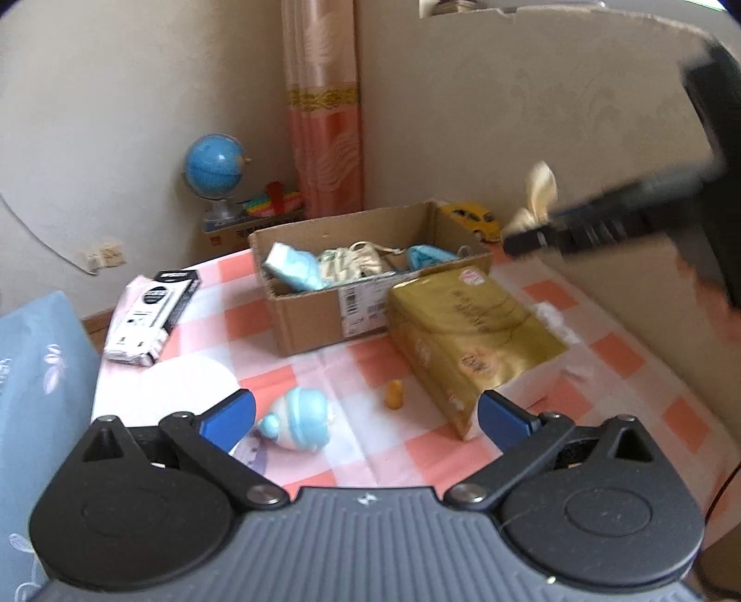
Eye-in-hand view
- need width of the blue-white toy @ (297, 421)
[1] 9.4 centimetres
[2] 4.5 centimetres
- 2
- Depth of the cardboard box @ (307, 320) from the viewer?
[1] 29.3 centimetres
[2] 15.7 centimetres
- 1
